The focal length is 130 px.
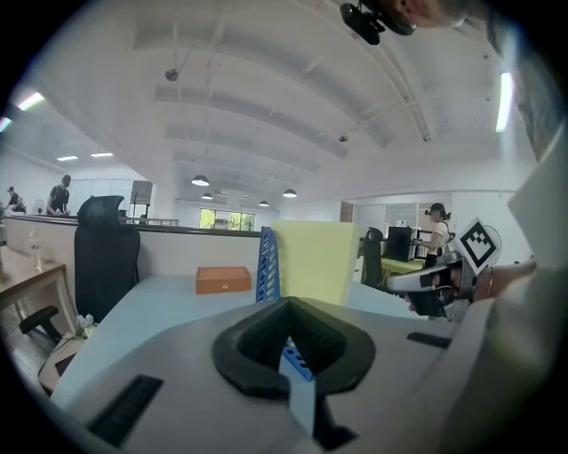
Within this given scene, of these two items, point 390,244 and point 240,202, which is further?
point 240,202

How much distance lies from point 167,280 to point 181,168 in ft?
19.11

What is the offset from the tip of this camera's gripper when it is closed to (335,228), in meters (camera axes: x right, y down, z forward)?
(0.080, -0.054, 0.119)

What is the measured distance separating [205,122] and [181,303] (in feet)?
13.79

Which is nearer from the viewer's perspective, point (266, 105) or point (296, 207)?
point (266, 105)

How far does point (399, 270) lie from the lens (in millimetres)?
1289

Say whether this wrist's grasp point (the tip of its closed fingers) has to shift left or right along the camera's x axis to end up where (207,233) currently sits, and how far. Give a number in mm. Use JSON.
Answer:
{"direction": "left", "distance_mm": 435}

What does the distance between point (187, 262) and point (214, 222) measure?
18.192 feet

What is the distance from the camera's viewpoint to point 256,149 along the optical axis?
389.1cm

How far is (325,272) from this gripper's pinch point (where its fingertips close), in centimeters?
14.9

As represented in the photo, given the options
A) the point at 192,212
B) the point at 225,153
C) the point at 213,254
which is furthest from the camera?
the point at 192,212

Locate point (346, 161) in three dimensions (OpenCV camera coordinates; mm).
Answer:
(1958, -2151, 3820)

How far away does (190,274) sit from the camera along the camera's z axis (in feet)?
2.04

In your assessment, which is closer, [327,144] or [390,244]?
[390,244]

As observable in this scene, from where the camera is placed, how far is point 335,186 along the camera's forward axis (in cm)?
422.5

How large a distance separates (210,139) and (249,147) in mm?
1248

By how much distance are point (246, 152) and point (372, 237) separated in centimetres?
426.3

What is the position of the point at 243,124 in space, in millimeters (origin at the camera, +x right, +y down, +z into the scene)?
(-1103, -2750, 2921)

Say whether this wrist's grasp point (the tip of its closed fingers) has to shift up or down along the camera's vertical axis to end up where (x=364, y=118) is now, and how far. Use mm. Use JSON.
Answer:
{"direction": "up", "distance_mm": 2463}

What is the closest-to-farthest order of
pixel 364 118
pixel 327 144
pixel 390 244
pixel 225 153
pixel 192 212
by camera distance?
pixel 390 244
pixel 364 118
pixel 327 144
pixel 225 153
pixel 192 212

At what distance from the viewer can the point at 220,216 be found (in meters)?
5.59

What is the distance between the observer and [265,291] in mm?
341

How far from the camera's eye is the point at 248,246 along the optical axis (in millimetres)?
779

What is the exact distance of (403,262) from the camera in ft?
4.76

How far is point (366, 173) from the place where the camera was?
3.32 meters

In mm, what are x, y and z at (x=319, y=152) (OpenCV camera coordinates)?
(1107, -2442, 3902)

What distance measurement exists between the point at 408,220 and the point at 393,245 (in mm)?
3209
